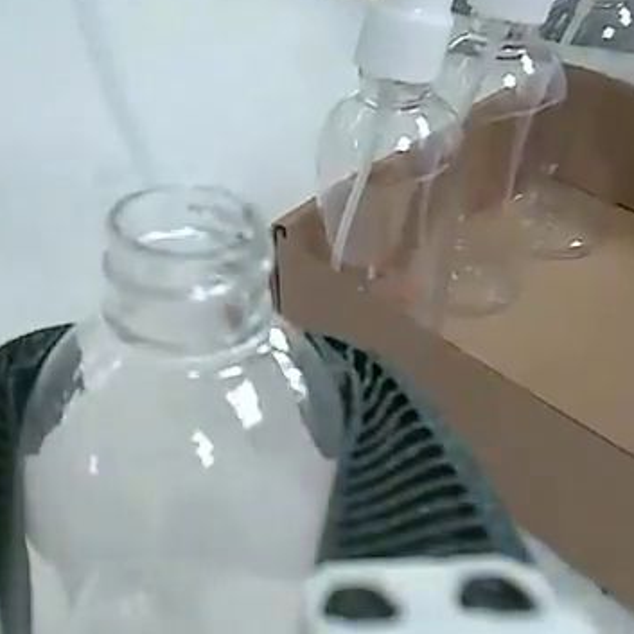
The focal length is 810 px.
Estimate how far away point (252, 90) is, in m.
0.46
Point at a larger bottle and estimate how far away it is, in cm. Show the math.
Pixel: (390, 137)
Opposite edges: (339, 103), (455, 116)
Span in the image = sqrt((455 - 339)^2 + (116 - 103)^2) = 117 px
True span: about 3.2 cm
Depth = focal length * true span / span in the image = 810 * 3.2 / 117 = 22.2 cm
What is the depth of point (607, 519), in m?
0.22
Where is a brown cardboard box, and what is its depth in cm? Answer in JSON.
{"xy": [602, 397], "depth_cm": 28.1}
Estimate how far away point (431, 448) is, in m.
0.10
